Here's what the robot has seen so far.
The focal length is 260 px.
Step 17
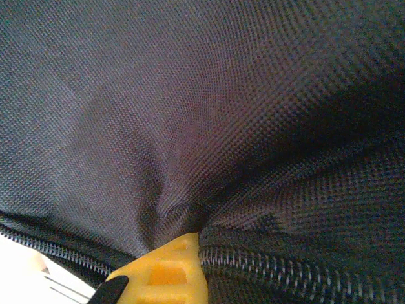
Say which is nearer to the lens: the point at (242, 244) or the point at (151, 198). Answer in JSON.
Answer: {"value": "point at (242, 244)"}
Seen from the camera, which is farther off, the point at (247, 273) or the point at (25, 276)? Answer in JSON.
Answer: {"value": "point at (25, 276)"}
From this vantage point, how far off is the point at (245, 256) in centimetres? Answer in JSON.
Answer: {"value_cm": 6.1}
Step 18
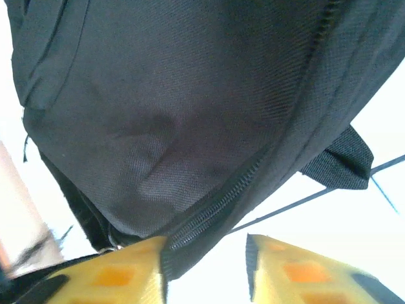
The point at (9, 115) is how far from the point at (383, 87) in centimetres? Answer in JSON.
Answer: {"value_cm": 71.1}
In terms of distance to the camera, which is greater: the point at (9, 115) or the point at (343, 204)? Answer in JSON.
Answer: {"value": "point at (9, 115)"}
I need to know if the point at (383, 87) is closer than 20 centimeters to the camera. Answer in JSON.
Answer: {"value": true}
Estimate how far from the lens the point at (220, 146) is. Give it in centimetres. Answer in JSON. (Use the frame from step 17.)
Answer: {"value_cm": 8.8}
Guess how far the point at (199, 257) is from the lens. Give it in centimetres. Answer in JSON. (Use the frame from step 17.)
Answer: {"value_cm": 7.1}
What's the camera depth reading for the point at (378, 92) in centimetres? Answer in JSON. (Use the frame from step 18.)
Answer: {"value_cm": 14.9}
